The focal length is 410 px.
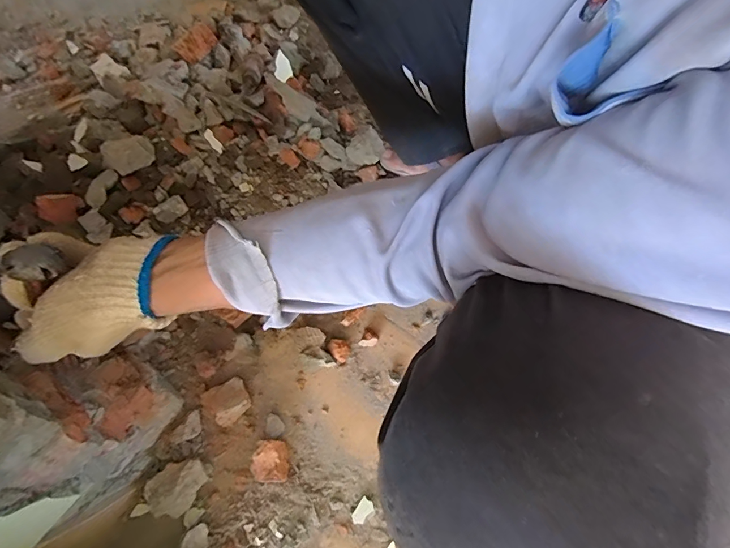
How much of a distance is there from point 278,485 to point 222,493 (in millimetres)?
62

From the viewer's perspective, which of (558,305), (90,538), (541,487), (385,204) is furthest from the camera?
(90,538)

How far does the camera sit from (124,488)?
43.2 centimetres

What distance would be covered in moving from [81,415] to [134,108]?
46.2cm

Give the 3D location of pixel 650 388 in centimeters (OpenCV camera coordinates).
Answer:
(9.4, 3.8, 13.4)

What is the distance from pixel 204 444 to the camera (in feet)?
1.554

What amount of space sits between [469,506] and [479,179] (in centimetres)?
16.1

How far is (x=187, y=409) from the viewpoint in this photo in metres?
0.483

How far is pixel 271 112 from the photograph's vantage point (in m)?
0.611

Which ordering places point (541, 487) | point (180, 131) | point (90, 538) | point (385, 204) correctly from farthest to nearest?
point (180, 131), point (90, 538), point (385, 204), point (541, 487)

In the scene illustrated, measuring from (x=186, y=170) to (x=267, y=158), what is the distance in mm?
115

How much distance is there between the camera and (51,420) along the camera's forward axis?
1.081ft

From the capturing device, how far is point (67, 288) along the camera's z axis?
0.260m

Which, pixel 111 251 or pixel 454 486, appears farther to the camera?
pixel 111 251

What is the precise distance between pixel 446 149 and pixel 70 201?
480 mm

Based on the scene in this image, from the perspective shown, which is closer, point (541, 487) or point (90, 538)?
point (541, 487)

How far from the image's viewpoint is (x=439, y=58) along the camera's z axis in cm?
38.8

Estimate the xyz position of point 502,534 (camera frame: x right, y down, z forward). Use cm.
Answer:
(3.9, 7.4, 11.5)

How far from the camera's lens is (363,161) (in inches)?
24.67

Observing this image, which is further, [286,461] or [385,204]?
[286,461]

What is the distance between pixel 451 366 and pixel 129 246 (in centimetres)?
23.7

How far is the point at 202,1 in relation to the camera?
847 mm

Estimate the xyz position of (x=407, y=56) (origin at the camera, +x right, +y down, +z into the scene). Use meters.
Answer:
(0.042, -0.213, 0.397)
